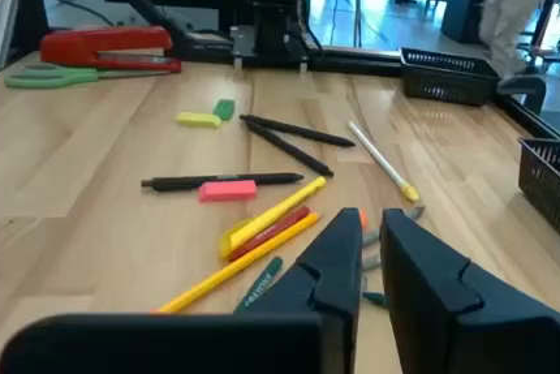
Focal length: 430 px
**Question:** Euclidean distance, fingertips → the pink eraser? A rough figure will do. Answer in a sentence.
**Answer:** Distance from the claw tips to the pink eraser is estimated at 11 inches.

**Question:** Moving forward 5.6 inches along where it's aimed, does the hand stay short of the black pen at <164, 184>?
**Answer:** Yes.

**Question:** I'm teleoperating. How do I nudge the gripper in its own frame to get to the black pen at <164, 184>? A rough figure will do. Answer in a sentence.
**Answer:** The hand-frame displacement from the fingertips to the black pen at <164, 184> is 6 inches to the left, 4 inches down and 9 inches forward.

